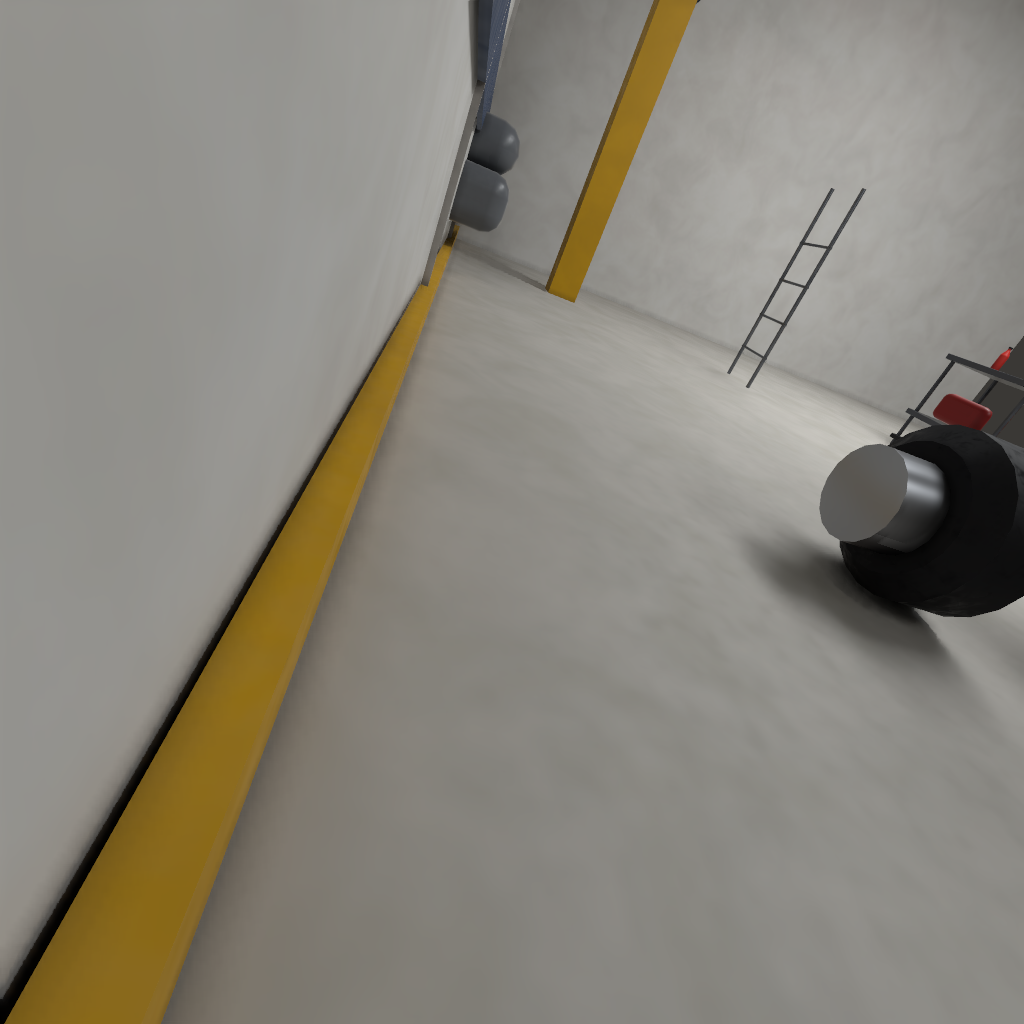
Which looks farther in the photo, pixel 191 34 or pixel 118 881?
pixel 118 881

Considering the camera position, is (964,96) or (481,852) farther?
(964,96)

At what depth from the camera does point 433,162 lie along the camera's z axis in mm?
1348

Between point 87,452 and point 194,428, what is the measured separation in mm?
107

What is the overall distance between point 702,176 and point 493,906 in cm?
697.0

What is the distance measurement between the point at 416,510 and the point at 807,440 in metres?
2.955

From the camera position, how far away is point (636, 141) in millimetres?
4338

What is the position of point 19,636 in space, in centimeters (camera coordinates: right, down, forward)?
(-18.2, 4.6, 20.7)

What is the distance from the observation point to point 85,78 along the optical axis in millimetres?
158

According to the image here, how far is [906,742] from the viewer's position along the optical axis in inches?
38.84

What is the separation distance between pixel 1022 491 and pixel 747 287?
19.910 feet

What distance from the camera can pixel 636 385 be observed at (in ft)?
9.224

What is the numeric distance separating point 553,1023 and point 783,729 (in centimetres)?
59.3

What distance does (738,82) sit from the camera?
553.5 centimetres

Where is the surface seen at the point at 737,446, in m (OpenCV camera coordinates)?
(0.994, -0.289, 2.476)

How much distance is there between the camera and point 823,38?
212.54 inches

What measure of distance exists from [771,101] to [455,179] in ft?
17.370

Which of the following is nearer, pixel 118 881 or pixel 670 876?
pixel 118 881

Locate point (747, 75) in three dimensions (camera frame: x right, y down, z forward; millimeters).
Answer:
(2311, -4284, 5510)

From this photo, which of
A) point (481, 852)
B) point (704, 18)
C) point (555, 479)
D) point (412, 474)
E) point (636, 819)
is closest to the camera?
point (481, 852)

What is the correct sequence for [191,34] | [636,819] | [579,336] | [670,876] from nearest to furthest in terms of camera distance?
[191,34], [670,876], [636,819], [579,336]

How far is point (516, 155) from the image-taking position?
390.1 centimetres

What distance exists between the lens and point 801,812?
0.753 m
